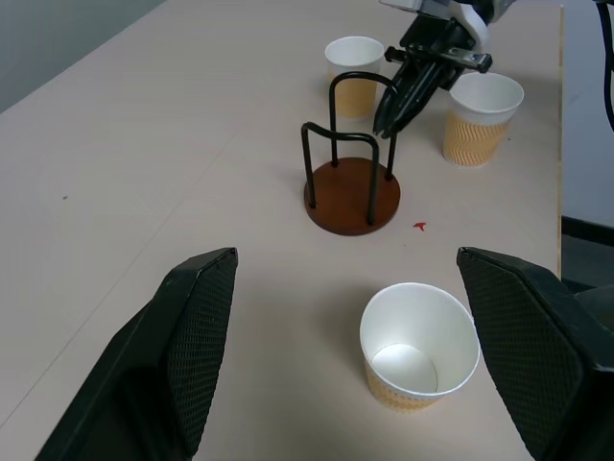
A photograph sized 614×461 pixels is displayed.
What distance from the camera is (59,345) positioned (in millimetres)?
332

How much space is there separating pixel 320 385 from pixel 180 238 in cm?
20.8

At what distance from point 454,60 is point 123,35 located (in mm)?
679

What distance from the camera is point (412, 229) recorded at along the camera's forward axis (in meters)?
0.384

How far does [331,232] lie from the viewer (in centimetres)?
38.8

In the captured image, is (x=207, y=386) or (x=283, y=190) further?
(x=283, y=190)

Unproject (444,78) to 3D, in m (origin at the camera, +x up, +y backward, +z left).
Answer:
(0.132, -0.320, -0.117)

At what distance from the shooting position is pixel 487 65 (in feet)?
0.972

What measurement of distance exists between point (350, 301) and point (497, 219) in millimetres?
176

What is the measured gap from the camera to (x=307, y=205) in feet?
1.326

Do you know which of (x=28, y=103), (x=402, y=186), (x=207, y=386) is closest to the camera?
(x=207, y=386)

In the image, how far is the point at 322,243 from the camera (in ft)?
1.251

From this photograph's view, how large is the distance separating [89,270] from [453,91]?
16.49 inches

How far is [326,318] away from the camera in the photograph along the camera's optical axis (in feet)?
1.088

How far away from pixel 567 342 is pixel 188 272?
6.9 centimetres

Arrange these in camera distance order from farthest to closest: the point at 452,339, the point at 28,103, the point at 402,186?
the point at 28,103 → the point at 402,186 → the point at 452,339

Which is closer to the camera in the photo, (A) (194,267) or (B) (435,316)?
(A) (194,267)

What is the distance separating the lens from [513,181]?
16.17 inches

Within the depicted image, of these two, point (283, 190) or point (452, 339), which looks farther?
point (283, 190)

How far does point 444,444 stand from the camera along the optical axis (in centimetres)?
26.9

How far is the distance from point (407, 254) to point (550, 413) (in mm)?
307

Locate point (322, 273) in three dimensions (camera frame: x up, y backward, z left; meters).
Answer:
(-0.039, -0.361, -0.015)

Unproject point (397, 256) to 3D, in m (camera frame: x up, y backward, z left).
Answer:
(-0.024, -0.365, -0.087)
